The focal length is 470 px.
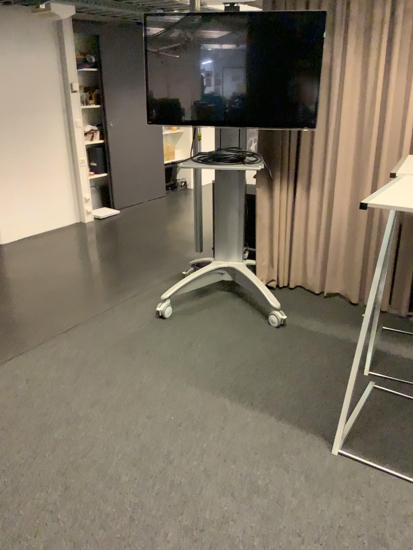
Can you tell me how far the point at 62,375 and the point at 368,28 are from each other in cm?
270

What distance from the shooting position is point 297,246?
3489 mm

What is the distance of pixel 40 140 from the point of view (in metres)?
4.98

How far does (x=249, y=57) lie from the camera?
2.79 metres

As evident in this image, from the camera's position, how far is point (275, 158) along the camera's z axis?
3.29m

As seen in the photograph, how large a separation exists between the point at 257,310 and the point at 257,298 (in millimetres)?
78

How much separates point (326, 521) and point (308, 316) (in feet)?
5.33

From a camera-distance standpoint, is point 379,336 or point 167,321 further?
point 167,321

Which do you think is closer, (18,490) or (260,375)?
(18,490)

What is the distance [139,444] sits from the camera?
2076 millimetres

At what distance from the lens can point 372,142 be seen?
2952 millimetres

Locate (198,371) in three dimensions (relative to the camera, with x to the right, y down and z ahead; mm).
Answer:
(-44, 533, 2595)

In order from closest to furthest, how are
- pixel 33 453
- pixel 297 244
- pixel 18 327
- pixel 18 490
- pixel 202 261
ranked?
1. pixel 18 490
2. pixel 33 453
3. pixel 18 327
4. pixel 297 244
5. pixel 202 261

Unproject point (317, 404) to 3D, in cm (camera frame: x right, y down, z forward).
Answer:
(54, 63, 231)

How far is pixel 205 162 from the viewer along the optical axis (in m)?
2.93

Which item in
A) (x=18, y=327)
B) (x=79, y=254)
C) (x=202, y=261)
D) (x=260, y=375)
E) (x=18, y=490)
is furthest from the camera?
(x=79, y=254)

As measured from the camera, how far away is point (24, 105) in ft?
15.5

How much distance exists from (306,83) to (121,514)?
2494 mm

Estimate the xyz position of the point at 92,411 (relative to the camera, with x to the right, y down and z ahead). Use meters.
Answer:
(-0.55, 0.66, 2.29)

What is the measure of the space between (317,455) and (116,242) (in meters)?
3.29

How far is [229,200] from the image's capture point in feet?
10.8

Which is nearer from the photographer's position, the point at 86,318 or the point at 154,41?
the point at 154,41

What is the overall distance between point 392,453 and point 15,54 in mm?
4696
